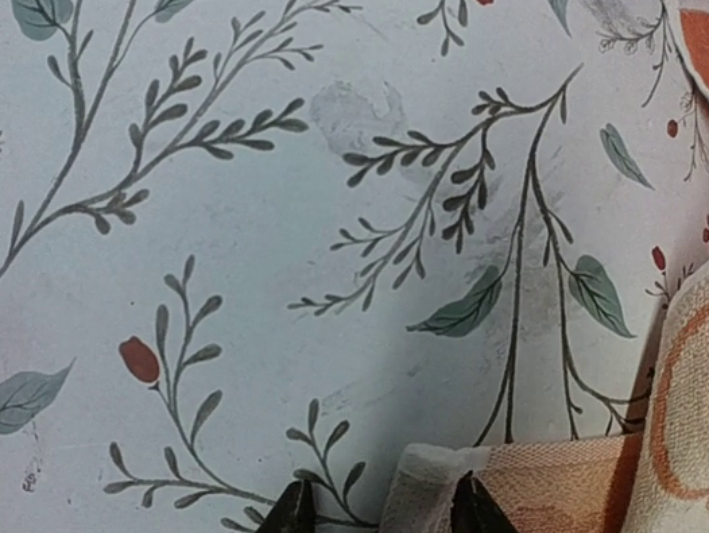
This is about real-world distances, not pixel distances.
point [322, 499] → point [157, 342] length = 0.051 meters
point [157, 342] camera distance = 0.091 meters
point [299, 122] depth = 0.101 meters
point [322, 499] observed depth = 0.097 meters
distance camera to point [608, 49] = 0.126 meters
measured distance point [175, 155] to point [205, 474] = 0.070 meters
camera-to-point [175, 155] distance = 0.095 meters
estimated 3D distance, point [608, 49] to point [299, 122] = 0.108 meters
